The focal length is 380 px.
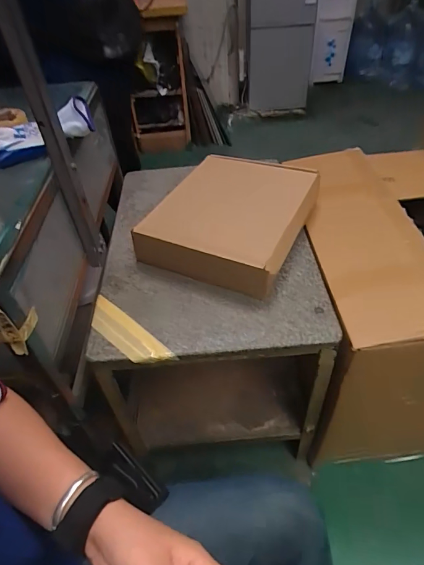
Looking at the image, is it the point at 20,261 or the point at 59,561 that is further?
the point at 20,261

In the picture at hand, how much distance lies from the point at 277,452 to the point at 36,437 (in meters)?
0.737

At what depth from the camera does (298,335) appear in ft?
1.990

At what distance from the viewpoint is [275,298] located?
667 millimetres

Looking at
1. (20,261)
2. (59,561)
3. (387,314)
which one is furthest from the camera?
(387,314)

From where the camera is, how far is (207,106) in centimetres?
200.6

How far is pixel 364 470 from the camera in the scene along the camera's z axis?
95.5cm

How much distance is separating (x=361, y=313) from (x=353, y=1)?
7.346ft

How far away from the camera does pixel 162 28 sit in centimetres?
163.6

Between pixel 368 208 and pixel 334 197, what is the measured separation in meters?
0.077

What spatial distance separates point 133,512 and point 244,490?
21.6 cm

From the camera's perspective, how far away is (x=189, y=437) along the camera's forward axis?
0.870m

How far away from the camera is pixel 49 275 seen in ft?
1.658

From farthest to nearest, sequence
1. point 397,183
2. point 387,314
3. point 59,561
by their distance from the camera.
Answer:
point 397,183 > point 387,314 > point 59,561

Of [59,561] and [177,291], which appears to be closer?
[59,561]

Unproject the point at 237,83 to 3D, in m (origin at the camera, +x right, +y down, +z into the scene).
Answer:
(0.154, -1.194, 2.273)

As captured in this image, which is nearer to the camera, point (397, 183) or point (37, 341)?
point (37, 341)

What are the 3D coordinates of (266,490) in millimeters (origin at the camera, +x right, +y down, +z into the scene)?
(72, 273, 498)

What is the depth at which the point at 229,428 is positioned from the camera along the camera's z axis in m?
0.870

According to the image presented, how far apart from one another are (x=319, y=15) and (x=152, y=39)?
1.121m

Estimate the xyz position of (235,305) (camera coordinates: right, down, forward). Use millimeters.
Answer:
(40, 39, 662)

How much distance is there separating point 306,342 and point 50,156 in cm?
47.9

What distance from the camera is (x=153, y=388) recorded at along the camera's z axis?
3.476ft
